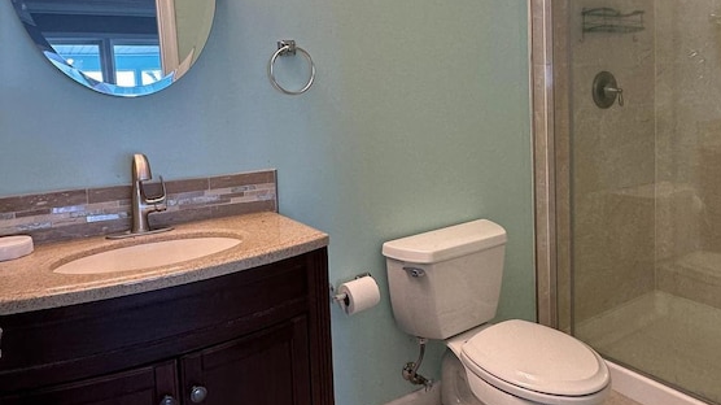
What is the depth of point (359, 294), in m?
1.749
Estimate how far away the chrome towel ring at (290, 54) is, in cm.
171.5
